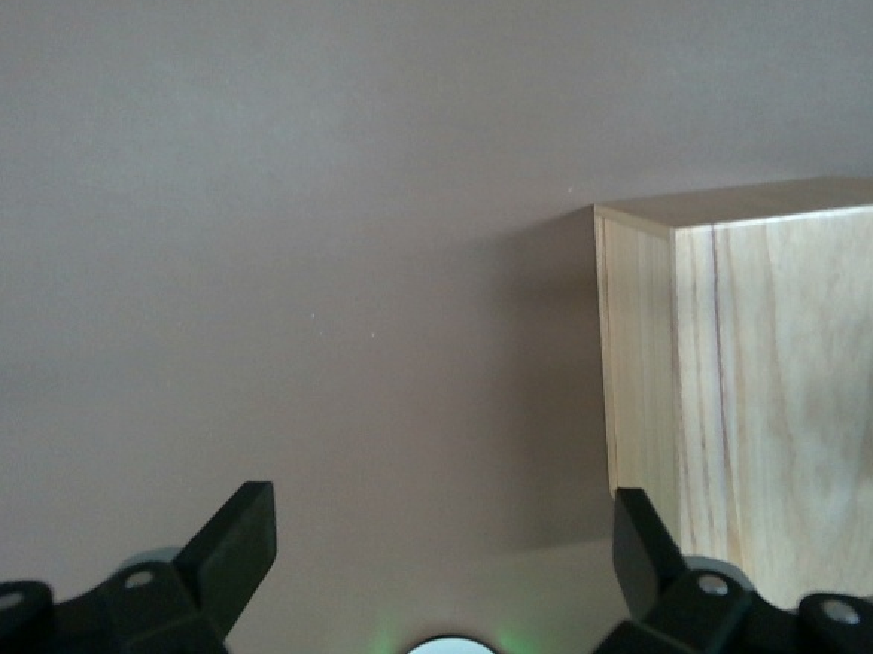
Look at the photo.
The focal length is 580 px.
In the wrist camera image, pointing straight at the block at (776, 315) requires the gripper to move up.
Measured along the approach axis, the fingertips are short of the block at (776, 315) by 27 cm.
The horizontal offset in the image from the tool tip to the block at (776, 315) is 23 cm to the right.
